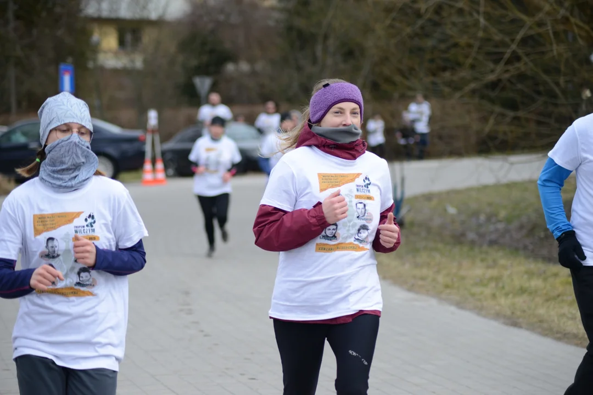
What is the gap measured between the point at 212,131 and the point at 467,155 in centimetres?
400

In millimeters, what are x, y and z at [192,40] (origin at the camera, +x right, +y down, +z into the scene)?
(-5408, -8219, 44562)

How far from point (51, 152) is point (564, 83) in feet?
27.2

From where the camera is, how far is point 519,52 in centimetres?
1044

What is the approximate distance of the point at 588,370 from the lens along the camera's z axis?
4.08m

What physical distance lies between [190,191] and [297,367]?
16396 millimetres

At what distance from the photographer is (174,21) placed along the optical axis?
43031 millimetres

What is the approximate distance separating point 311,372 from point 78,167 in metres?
1.35

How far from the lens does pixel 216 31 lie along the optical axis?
148ft

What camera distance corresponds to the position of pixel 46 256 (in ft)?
11.0

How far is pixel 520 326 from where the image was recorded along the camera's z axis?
7.38 meters

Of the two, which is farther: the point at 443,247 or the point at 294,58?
the point at 294,58

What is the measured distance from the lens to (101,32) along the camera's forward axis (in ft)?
106

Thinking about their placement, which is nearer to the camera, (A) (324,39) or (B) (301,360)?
(B) (301,360)

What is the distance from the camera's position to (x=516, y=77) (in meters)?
11.4

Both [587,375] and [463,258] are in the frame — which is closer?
[587,375]

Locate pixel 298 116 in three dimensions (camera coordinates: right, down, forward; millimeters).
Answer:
(39, -1639, 17141)

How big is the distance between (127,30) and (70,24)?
36.5 ft

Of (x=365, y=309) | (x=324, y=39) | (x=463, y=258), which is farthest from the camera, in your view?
(x=324, y=39)

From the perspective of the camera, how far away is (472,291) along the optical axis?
28.7ft

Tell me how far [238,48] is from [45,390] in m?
42.9

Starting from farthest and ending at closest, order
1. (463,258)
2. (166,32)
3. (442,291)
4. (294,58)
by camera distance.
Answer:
(166,32)
(294,58)
(463,258)
(442,291)

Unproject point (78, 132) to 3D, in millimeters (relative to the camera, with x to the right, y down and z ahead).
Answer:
(-911, -272, 3561)
